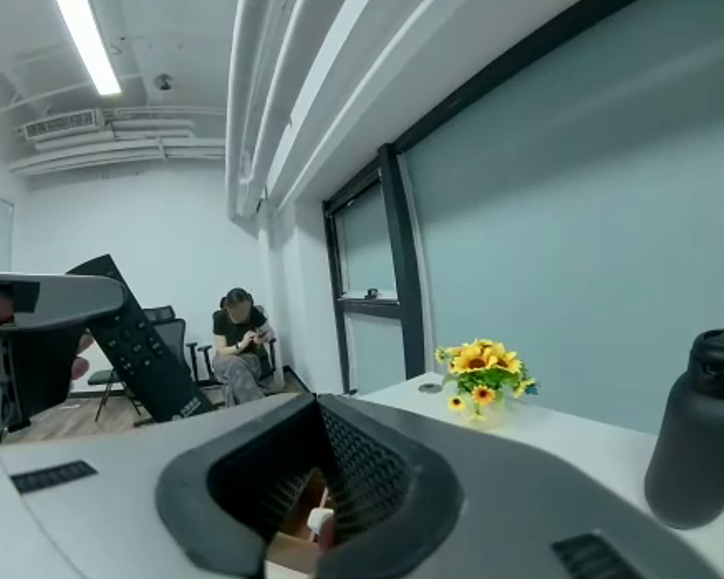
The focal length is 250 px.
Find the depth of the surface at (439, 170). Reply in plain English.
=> In this image, the depth of the surface at (439, 170) is roughly 108.2 centimetres.
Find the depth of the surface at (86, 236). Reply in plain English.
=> In this image, the depth of the surface at (86, 236) is roughly 179.8 centimetres.
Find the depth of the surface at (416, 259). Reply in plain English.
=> In this image, the depth of the surface at (416, 259) is roughly 130.0 centimetres.
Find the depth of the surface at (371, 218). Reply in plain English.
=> In this image, the depth of the surface at (371, 218) is roughly 162.0 centimetres.
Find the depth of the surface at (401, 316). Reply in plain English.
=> In this image, the depth of the surface at (401, 316) is roughly 134.4 centimetres.
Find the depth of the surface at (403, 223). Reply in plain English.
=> In this image, the depth of the surface at (403, 223) is roughly 126.6 centimetres.
